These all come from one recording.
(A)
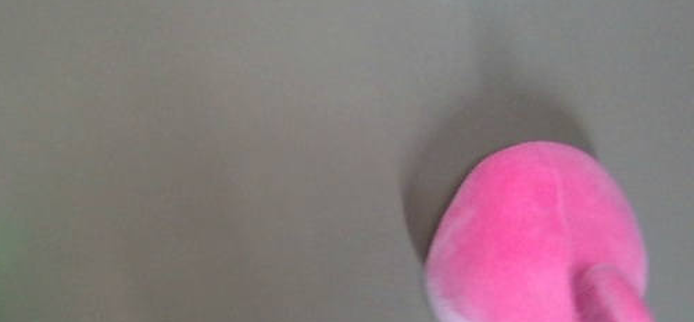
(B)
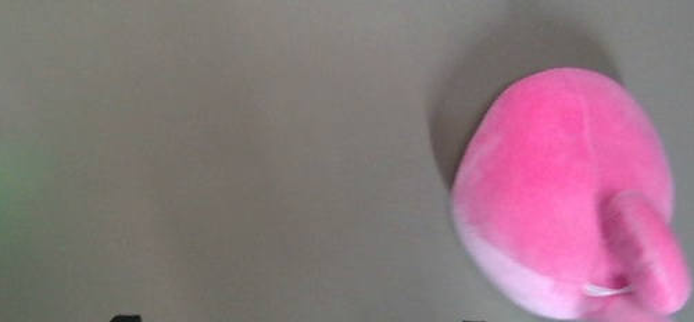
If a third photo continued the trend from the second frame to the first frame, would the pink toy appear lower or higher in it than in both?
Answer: lower
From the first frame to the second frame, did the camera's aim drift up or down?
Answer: down
